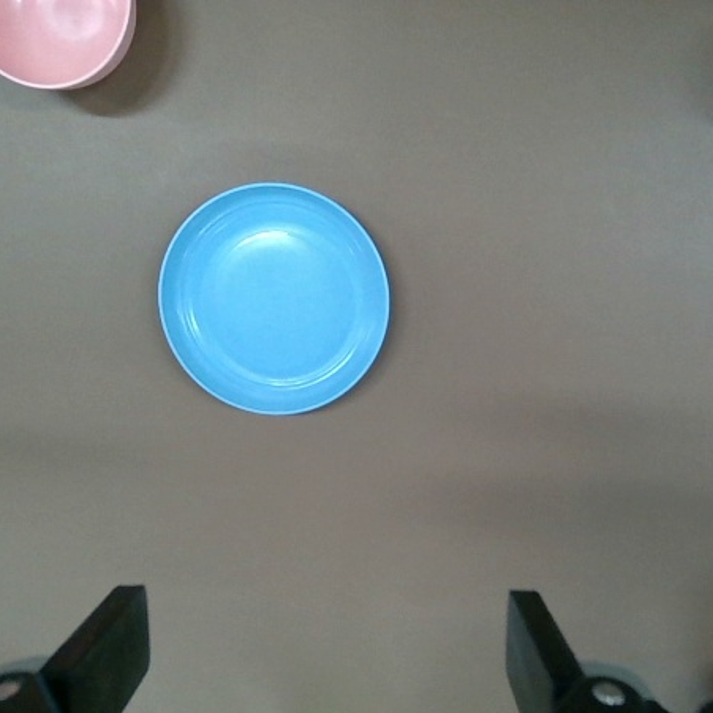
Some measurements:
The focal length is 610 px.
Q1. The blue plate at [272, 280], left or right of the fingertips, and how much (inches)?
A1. left: 2.9

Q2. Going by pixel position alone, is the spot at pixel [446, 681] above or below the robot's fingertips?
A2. below

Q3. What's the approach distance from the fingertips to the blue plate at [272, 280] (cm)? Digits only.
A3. 39.1

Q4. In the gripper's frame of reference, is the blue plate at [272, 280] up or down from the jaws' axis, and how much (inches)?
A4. up: 4.1

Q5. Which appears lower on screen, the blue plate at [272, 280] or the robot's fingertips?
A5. the robot's fingertips

